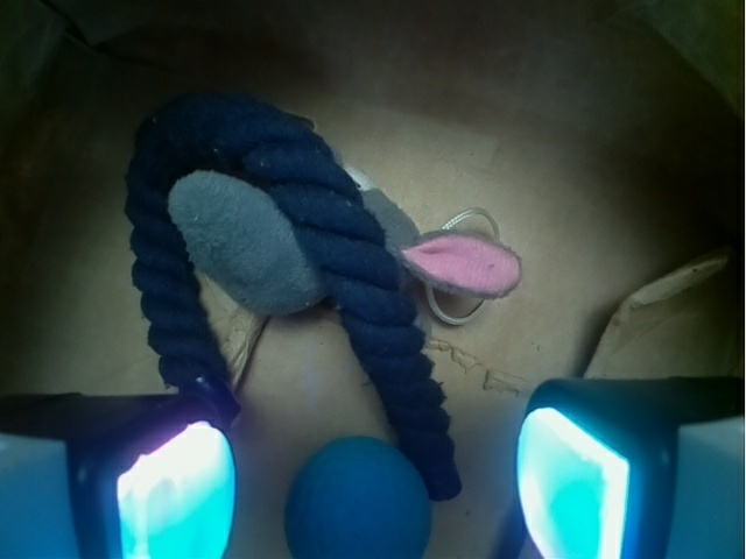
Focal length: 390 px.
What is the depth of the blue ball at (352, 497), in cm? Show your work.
Real span ≈ 3.7 cm
Endpoints: (288, 497), (428, 497)
Apparent span = 428 - 288 = 140 px
Distance = focal length × real span / apparent span = 390 × 3.7 / 140 = 10.3 cm
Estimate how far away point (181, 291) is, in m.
0.114
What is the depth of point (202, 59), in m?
0.128
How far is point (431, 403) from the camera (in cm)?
9.9
